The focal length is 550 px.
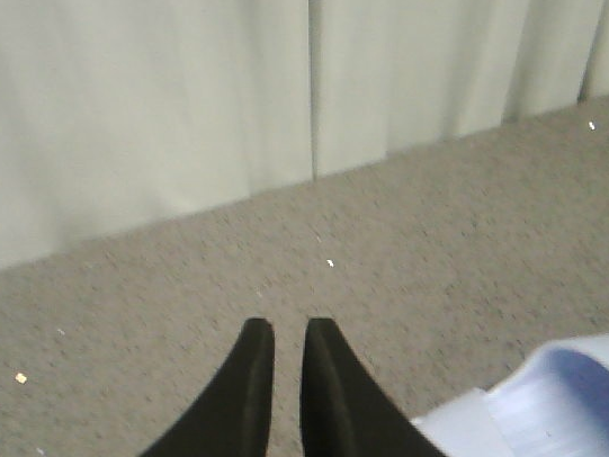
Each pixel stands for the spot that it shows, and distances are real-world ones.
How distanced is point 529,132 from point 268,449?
1.595ft

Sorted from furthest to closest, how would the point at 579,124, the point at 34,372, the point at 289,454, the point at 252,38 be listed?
the point at 579,124 > the point at 252,38 > the point at 34,372 > the point at 289,454

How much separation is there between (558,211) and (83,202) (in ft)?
1.462

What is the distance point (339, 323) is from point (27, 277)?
25.7 cm

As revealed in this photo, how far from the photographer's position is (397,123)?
59.9 centimetres

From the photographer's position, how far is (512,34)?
581mm

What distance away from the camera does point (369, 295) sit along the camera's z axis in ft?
1.511

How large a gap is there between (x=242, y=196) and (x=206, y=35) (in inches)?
6.68

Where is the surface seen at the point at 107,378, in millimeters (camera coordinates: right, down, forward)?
(-137, 104, 390)

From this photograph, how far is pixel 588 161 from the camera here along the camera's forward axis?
623 mm

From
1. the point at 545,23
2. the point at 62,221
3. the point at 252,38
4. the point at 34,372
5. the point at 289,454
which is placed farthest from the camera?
the point at 545,23

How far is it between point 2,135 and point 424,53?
389 millimetres

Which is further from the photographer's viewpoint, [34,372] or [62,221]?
[62,221]

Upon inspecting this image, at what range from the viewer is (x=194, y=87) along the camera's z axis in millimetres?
441

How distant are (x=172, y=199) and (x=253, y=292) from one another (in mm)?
121

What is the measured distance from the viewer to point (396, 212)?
0.540m

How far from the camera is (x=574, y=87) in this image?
0.693 meters

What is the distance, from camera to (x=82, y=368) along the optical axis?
1.296 feet

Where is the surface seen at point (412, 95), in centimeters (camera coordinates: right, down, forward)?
(11.4, -14.1, 58.4)

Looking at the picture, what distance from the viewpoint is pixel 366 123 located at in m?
0.554

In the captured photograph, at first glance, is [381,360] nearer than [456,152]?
Yes

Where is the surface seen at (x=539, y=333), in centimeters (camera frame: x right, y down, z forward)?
(18.2, 8.1, 44.3)

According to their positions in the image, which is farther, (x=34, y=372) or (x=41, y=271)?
(x=41, y=271)
